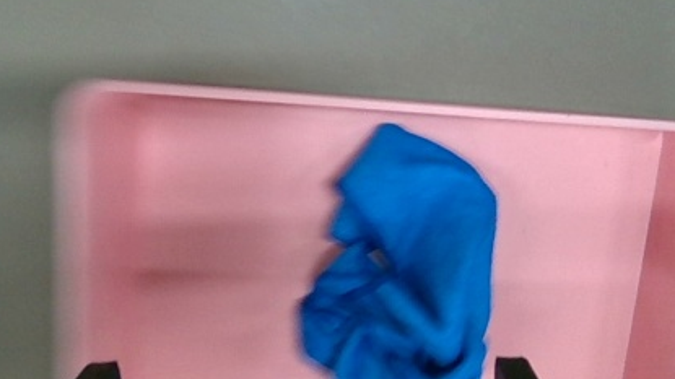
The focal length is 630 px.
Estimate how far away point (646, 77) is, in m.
0.365
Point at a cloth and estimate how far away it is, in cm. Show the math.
Location: (404, 269)
Edges: (324, 269), (490, 290)
Apparent span = √((490 − 324)² + (290 − 269)²) = 167 px
True span ≈ 9.0 cm
Distance from the camera = focal length × true span ÷ apparent span = 630 × 9.0 ÷ 167 = 34.0 cm
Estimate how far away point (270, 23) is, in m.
0.331
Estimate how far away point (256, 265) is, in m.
0.352
